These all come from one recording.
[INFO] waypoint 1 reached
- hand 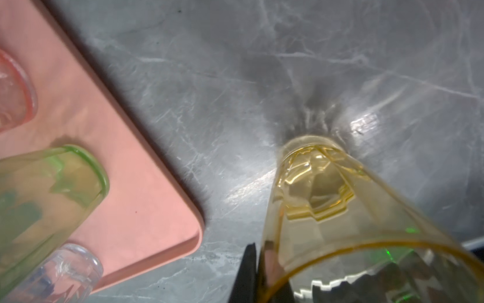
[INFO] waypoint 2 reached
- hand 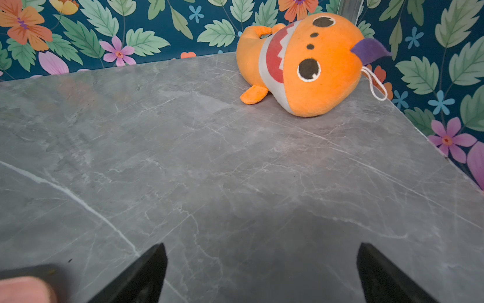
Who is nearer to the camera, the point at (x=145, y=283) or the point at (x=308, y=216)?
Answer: the point at (x=145, y=283)
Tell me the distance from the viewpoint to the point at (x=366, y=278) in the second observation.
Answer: 0.086 m
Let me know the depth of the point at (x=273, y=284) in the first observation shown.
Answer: 0.066 m
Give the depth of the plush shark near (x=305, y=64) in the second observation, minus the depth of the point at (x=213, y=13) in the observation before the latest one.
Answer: 0.075 m
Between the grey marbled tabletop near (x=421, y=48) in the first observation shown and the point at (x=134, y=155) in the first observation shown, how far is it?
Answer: 0.223 m
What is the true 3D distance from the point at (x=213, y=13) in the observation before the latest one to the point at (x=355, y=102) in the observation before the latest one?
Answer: 0.108 m
